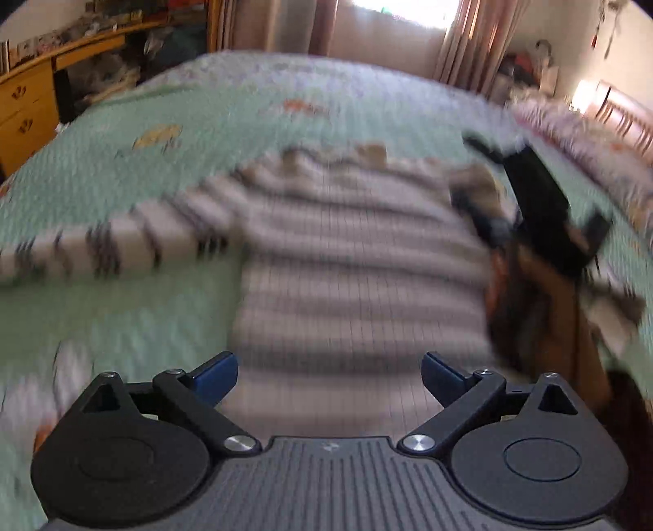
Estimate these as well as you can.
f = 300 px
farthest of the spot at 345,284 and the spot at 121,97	The spot at 121,97
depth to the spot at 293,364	21 centimetres
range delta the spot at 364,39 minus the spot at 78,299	145 centimetres
